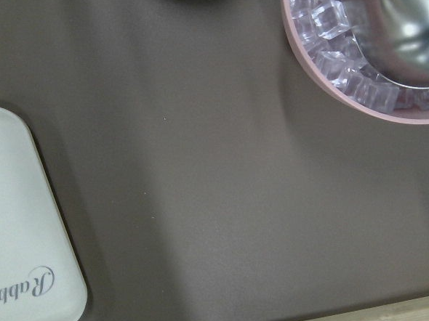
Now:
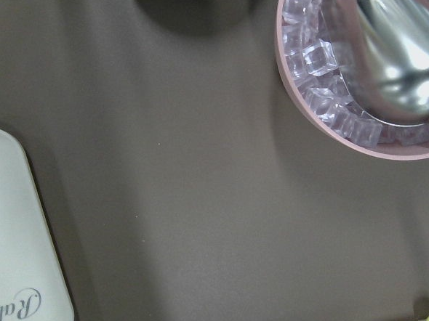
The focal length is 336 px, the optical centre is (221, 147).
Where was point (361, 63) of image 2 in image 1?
[375, 22]
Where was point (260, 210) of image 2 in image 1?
[271, 184]
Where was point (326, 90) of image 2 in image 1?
[337, 53]
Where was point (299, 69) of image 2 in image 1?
[309, 32]
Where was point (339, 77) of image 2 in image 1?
[352, 38]
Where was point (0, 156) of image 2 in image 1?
[6, 136]
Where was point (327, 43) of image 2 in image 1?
[338, 3]
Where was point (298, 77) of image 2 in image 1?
[307, 41]
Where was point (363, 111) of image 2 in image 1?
[379, 74]
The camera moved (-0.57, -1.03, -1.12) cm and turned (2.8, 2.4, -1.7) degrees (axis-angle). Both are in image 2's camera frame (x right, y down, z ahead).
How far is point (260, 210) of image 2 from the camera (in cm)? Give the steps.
Match in image 1: (271, 184)
Lens distortion: small
Corrected for the turn = (271, 184) rotated by (-2.8, -2.4, 1.7) degrees = (256, 202)
Shift in y = 202 - 210 = -8 px, too small to triangulate
Depth ≈ 34.6 cm
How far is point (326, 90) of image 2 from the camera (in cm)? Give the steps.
Match in image 1: (337, 53)
Lens distortion: small
Corrected for the turn = (337, 53) rotated by (-2.8, -2.4, 1.7) degrees = (323, 75)
Shift in y = 75 - 90 = -15 px
Pixels from centre = 75 - 147 = -72 px
Depth = (focal length * move down - pixels from centre * move ahead) / shift = (336 * (-1.03) - (-72) * (-1.12)) / (-15) = (-346.08 - 80.64) / (-15) = -426.72 / (-15) = 28.4 cm
